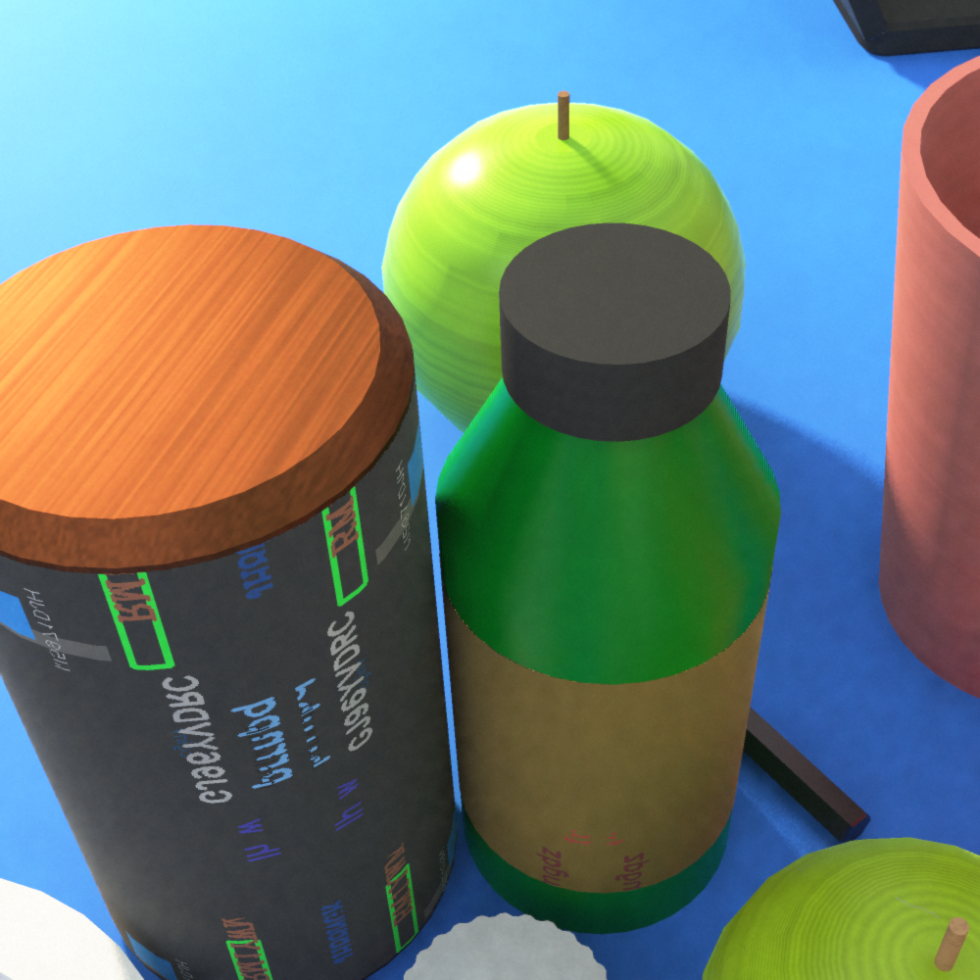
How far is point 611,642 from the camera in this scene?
0.640ft

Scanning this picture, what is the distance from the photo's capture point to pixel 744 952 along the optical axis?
0.666ft

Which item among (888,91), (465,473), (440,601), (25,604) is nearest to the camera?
(25,604)

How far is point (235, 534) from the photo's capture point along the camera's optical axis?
164mm

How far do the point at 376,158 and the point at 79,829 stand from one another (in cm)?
26.9

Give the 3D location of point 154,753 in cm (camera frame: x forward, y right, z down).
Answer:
(18.8, -4.5, 3.5)

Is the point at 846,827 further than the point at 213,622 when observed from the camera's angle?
Yes

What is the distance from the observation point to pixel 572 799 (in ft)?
0.735

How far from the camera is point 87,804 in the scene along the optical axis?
206mm

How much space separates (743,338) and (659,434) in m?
0.196

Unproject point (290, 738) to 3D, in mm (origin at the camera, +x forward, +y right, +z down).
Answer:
(192, -27, 34)

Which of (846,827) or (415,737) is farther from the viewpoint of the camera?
(846,827)

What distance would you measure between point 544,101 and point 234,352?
30.1cm

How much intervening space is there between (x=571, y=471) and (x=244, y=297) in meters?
0.050

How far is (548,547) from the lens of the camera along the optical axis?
0.191 m

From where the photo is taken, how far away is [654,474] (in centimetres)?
18.7

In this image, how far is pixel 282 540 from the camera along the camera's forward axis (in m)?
0.167
